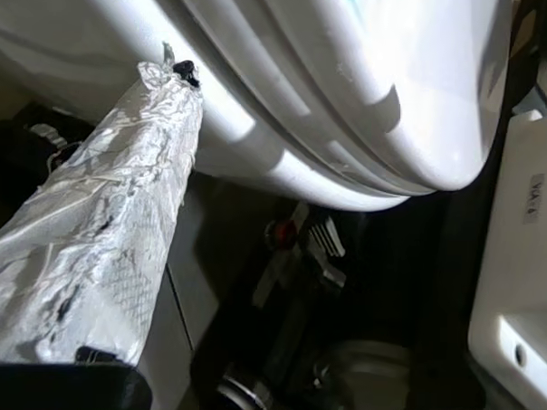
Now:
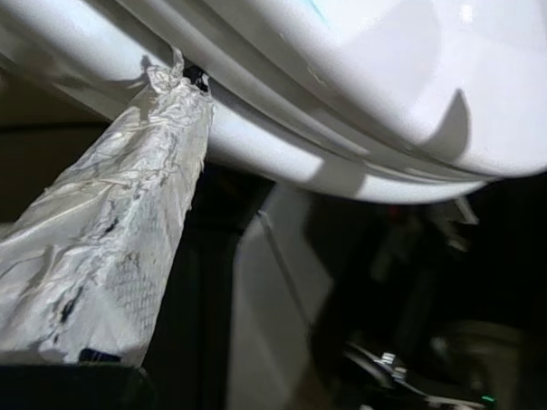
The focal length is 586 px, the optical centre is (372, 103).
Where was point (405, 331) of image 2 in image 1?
[276, 360]
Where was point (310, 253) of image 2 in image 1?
[197, 275]
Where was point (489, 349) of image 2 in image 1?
[374, 368]
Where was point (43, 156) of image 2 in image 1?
out of view
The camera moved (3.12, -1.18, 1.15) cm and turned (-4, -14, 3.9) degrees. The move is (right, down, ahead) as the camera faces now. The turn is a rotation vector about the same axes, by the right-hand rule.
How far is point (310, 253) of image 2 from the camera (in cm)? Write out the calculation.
In image 1: (197, 275)
Lens distortion: small
With the camera's turn undone = (197, 275) rotated by (4, 14, -3.9) degrees = (357, 232)
Parallax in x = 357 - 310 = 47 px
Pixels from centre = 357 - 372 = -15 px
Depth = (focal length * move right - pixels from centre * move ahead) / parallax = (586 * 3.12 - (-15) * 1.15) / 47 = (1828.32 - (-17.25)) / 47 = 1845.57 / 47 = 39.3 cm
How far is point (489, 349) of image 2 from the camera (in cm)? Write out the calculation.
In image 1: (374, 368)
Lens distortion: small
With the camera's turn undone = (374, 368) rotated by (4, 14, -3.9) degrees = (535, 323)
Parallax in x = 535 - 489 = 46 px
Pixels from centre = 535 - 372 = 163 px
Depth = (focal length * move right - pixels from centre * move ahead) / parallax = (586 * 3.12 - 163 * 1.15) / 46 = (1828.32 - 187.45) / 46 = 1640.87 / 46 = 35.7 cm
